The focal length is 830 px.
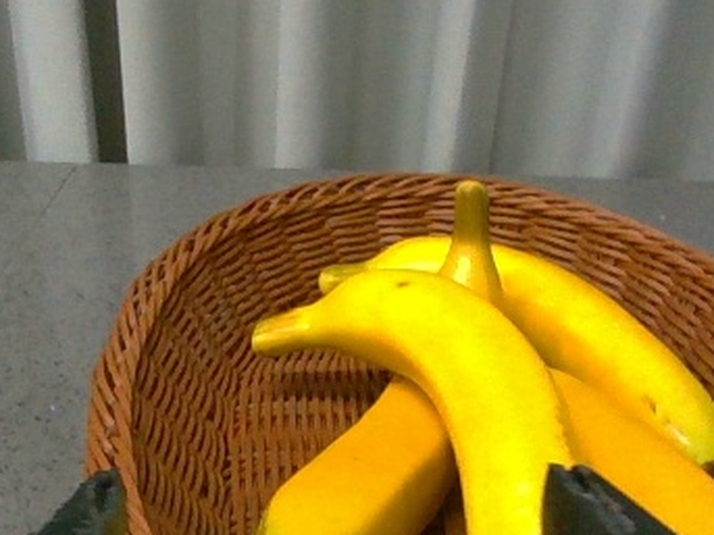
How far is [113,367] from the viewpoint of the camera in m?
0.280

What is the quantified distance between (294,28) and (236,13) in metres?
0.054

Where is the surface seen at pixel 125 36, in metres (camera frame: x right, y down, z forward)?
(-0.167, -0.167, 0.587)

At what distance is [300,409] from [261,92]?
354 mm

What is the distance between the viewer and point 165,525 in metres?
0.244

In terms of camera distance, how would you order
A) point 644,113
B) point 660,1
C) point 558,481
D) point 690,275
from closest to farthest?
1. point 558,481
2. point 690,275
3. point 660,1
4. point 644,113

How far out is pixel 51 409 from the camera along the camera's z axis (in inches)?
13.78

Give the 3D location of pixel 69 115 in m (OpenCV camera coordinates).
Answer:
(-0.219, -0.116, 0.613)

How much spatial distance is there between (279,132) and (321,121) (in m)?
0.033

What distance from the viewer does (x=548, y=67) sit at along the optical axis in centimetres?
66.1

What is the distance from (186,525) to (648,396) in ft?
0.585

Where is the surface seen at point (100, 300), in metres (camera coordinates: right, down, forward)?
(-0.139, 0.018, 0.436)

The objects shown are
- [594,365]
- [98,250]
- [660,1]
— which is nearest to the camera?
[594,365]

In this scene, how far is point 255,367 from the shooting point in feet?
1.215

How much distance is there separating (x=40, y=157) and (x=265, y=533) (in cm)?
48.2

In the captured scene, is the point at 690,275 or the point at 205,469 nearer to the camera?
the point at 205,469

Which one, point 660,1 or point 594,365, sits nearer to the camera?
point 594,365

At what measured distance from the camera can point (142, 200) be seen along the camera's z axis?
1.839 ft

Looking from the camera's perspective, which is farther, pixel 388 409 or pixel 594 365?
pixel 594 365

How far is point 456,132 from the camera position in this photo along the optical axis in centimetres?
65.1

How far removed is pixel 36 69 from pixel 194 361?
14.67 inches

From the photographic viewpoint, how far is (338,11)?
1.990 feet

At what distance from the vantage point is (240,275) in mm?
384
